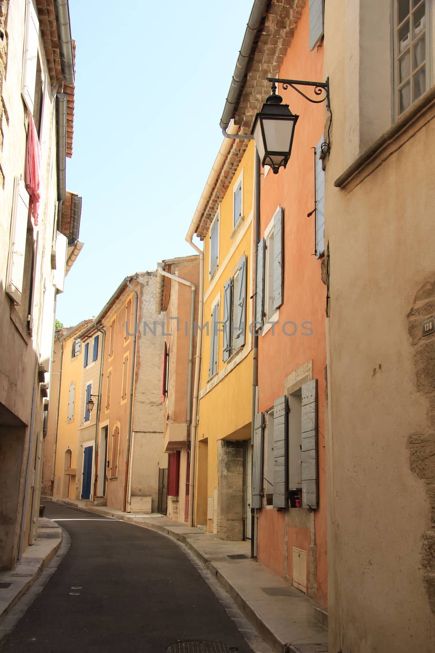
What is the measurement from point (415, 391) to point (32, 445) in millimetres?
8446

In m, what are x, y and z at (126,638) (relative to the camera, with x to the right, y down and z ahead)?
(-0.76, 2.62, 5.94)

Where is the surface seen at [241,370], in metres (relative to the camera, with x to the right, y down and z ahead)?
(0.43, 0.79, 12.54)

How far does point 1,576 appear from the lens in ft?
28.3

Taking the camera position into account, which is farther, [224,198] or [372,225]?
[224,198]

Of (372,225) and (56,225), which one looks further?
(56,225)

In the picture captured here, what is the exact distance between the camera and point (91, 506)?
2891cm

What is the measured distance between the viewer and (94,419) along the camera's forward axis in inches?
1288

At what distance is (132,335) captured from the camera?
86.6ft

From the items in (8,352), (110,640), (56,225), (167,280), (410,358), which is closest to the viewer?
(410,358)

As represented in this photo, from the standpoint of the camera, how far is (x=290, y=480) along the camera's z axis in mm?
8453

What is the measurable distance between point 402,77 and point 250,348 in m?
7.32

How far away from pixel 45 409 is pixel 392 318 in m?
13.7

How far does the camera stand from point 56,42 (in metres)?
9.88

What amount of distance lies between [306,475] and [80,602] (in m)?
2.76

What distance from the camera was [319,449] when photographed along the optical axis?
23.9ft

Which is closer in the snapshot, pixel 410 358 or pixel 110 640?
pixel 410 358

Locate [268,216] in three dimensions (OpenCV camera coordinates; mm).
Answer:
(791, -1713, 10953)

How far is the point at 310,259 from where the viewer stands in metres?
8.12

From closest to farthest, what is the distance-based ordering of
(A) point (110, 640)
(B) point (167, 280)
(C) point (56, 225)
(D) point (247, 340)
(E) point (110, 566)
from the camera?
1. (A) point (110, 640)
2. (E) point (110, 566)
3. (D) point (247, 340)
4. (C) point (56, 225)
5. (B) point (167, 280)

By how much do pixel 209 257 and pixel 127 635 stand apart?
1210 centimetres

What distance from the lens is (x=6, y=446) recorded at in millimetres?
9641

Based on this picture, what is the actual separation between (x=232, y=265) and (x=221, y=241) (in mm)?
1474
